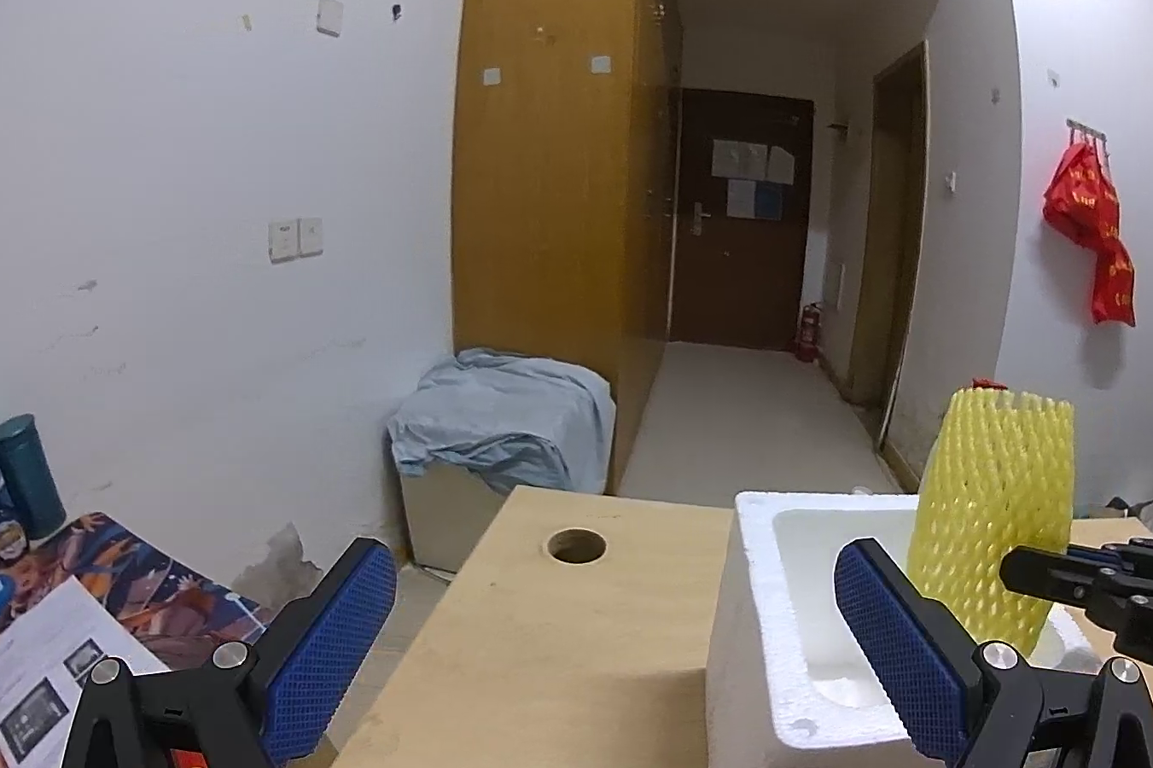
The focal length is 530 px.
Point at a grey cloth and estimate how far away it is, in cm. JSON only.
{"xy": [517, 421], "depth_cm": 138.7}
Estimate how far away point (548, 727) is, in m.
0.307
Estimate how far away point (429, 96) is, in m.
1.349
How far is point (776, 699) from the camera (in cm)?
16.5
